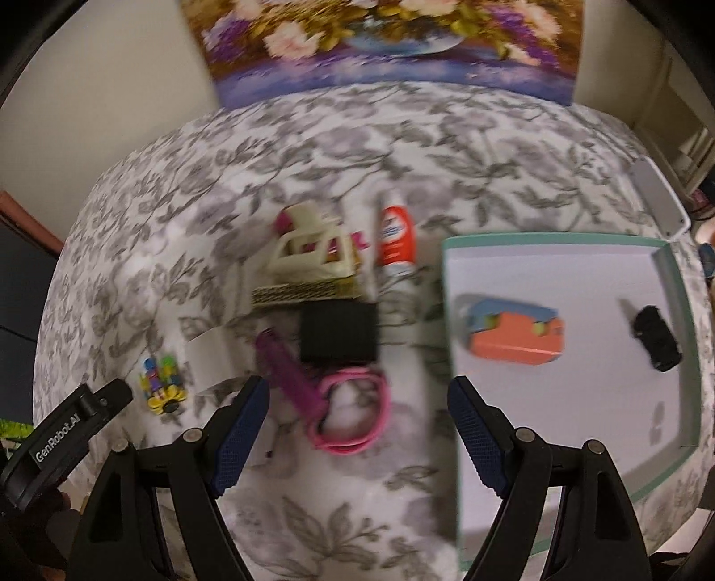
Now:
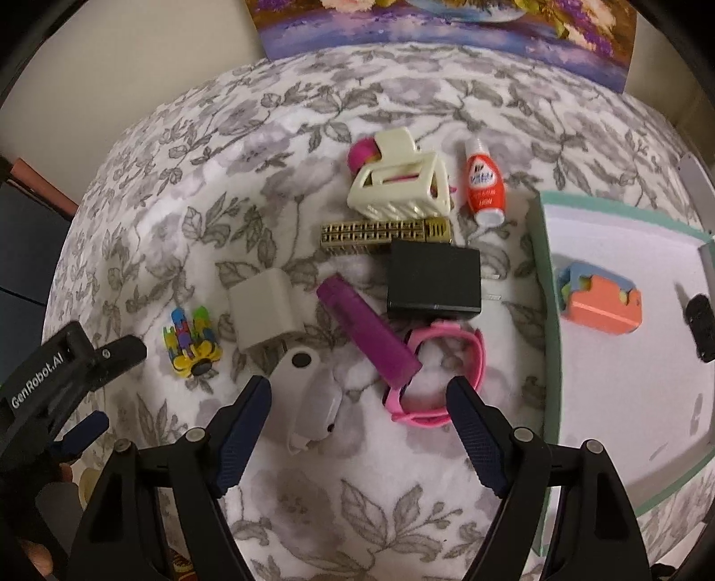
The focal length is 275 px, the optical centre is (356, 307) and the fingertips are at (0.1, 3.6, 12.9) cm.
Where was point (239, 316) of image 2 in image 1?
[194, 366]
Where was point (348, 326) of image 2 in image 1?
[276, 373]
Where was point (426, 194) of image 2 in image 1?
[320, 265]
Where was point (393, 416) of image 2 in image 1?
[316, 445]
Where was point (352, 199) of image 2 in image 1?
[271, 268]
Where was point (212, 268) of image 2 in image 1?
[176, 322]
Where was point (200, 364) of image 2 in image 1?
[169, 404]
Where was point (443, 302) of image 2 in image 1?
[345, 352]
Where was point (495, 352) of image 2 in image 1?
[404, 390]
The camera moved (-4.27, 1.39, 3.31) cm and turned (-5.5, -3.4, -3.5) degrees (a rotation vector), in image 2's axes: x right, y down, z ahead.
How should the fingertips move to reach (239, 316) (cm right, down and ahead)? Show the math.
In image 1: (194, 366)
Lens distortion: too large to triangulate
Depth by eye ≈ 15.8 cm
Right of the camera ≈ -7.2 cm
Down from the camera ≈ 0.6 cm
Offset = (right, down, depth) - fingertips = (-7.2, 0.6, 15.8) - (0.1, 3.6, 12.9) = (-7.3, -3.0, 2.9) cm
Is that point where the fingertips would close? no
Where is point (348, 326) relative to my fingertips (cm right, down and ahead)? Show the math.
In image 1: (276, 373)
Lens distortion: too large to triangulate
Depth by eye ≈ 15.4 cm
Right of the camera = (x - centre x) * depth / focal length = (348 - 356) * 15.4 / 275 = -0.4 cm
Down from the camera = (y - centre y) * depth / focal length = (326 - 307) * 15.4 / 275 = 1.1 cm
Offset = (right, down, depth) - fingertips = (-0.4, 1.1, 15.4) - (0.1, 3.6, 12.9) = (-0.5, -2.5, 2.5) cm
Is that point where the fingertips would close? no
